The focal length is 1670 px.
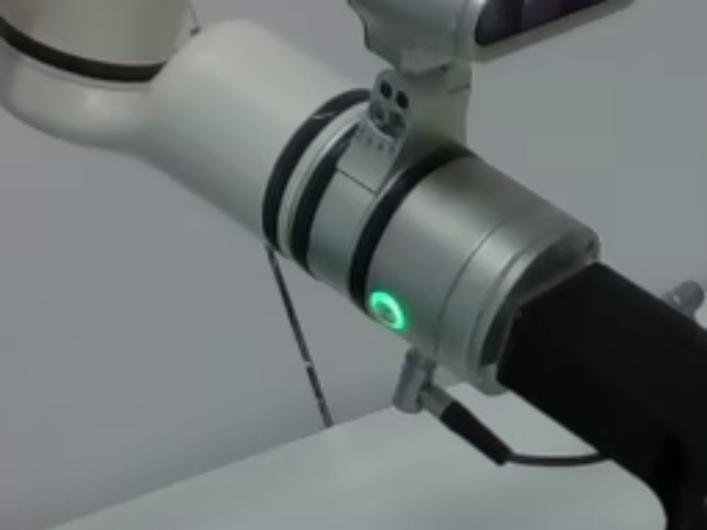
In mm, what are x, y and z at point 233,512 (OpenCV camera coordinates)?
(-56, 116, 789)

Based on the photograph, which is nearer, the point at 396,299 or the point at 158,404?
the point at 396,299

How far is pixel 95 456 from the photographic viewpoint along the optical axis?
874 mm

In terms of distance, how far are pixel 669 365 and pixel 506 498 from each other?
273mm

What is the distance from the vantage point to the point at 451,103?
0.459 m

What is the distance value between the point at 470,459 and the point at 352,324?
5.78 inches

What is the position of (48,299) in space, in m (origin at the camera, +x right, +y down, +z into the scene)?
(-0.150, 0.018, 0.858)

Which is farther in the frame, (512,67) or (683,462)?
(512,67)

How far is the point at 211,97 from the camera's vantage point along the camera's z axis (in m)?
0.489

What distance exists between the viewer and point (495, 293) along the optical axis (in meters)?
0.441

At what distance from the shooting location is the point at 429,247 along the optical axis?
0.452 metres

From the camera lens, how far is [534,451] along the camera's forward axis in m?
0.741

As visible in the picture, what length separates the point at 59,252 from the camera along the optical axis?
2.804 ft

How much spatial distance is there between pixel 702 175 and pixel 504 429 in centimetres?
21.3

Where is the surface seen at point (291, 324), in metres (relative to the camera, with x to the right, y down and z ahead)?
(-0.032, 0.031, 0.880)

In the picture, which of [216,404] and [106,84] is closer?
[106,84]

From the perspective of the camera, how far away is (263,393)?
0.883 m

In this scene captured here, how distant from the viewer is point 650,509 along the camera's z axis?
0.635 metres

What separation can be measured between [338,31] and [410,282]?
425mm

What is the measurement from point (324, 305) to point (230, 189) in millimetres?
394
